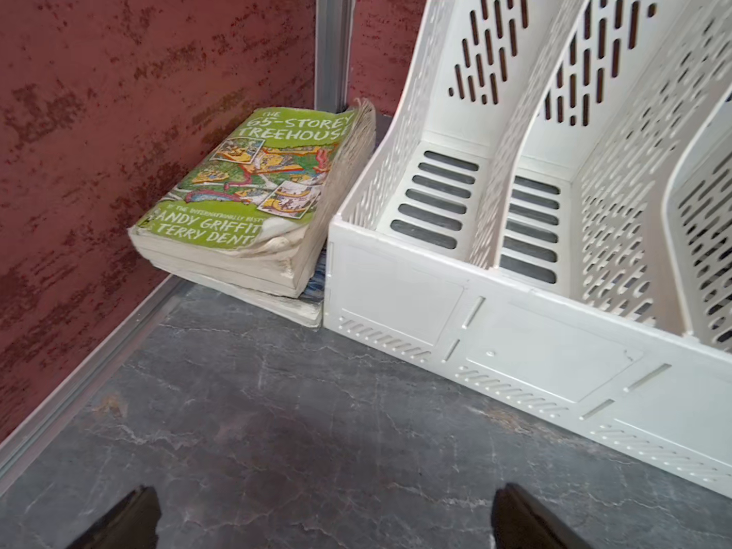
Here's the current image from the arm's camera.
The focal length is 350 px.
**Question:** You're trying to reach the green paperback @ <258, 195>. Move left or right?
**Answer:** left

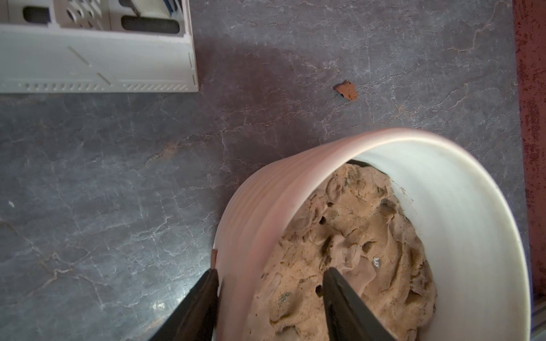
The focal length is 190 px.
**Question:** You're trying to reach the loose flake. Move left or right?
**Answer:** right

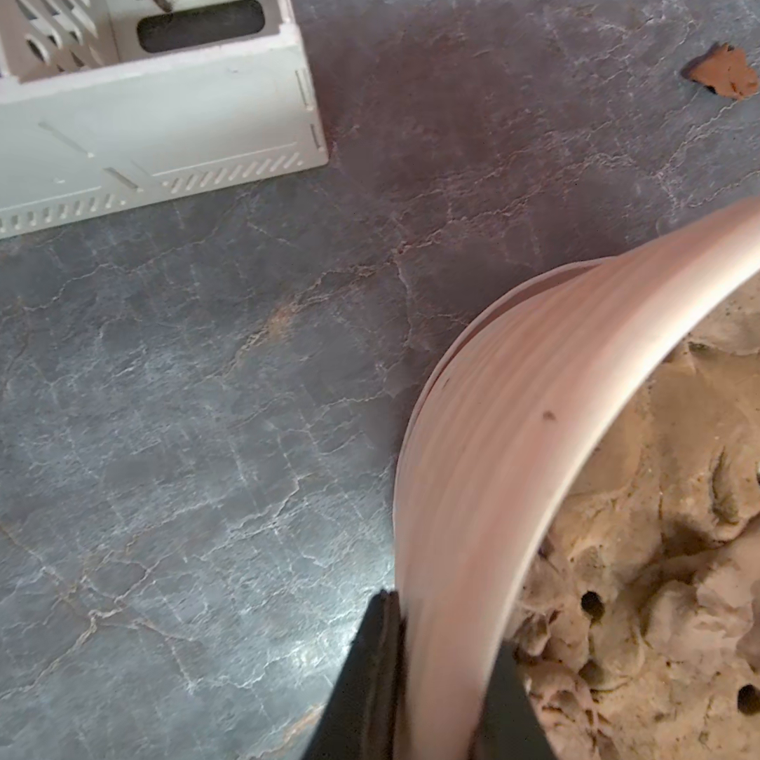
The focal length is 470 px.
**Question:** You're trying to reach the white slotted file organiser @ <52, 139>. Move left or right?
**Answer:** left

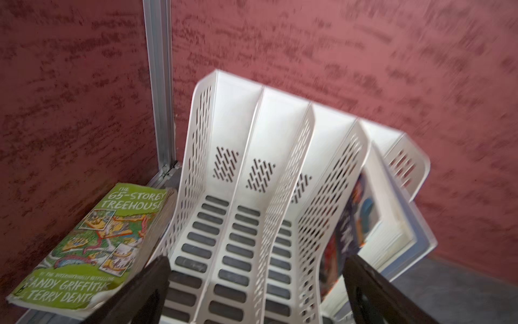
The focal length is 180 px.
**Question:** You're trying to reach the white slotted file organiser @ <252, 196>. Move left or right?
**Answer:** left

